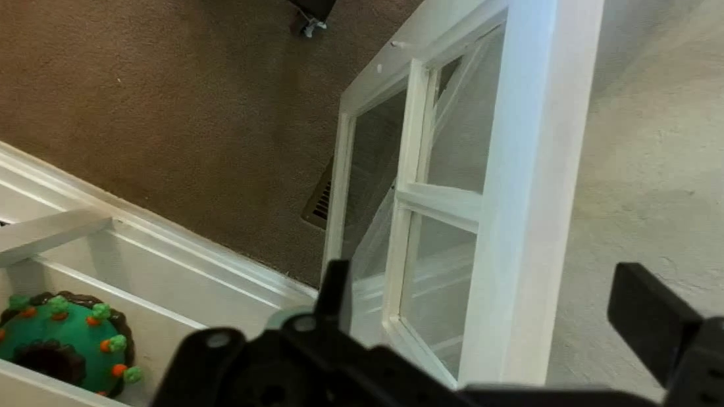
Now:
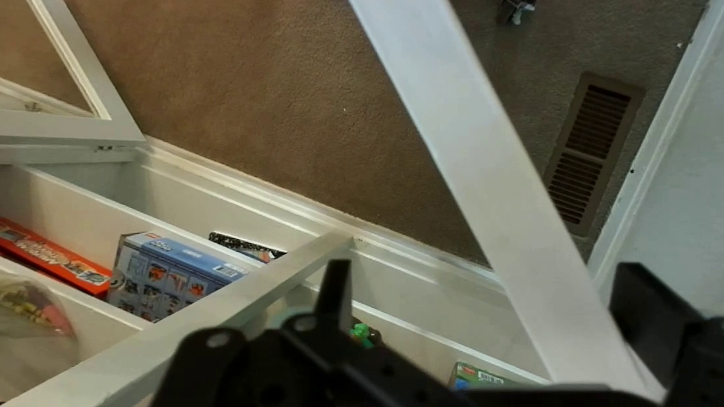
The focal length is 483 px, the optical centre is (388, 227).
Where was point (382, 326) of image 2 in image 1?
[128, 309]
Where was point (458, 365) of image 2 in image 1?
hidden
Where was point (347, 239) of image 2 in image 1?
[103, 219]
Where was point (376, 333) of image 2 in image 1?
[120, 316]
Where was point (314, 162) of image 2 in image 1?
[74, 130]
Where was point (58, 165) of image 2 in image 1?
out of view
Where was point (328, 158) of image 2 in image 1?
[92, 129]
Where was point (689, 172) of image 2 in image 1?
hidden
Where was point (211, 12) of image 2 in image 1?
out of view
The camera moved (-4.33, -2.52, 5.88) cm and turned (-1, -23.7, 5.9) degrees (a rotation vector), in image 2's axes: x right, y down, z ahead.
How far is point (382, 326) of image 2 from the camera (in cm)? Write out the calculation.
Same point in image 1: (128, 309)
Lens distortion: small
Without the rotation = (128, 309) rotated by (1, 23.7, -5.9) degrees = (357, 305)
Shift in x = 357 - 382 = -25 px
Pixels from centre = 357 - 388 = -31 px
Depth = (focal length * move right - pixels from centre * move ahead) / shift = (483 * (-4.33) - (-31) * 5.88) / (-25) = (-2091.39 - (-182.28)) / (-25) = -1909.11 / (-25) = 76.4 cm
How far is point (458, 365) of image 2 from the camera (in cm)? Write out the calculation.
Same point in image 1: hidden, so can't triangulate
Depth ≈ 73.2 cm
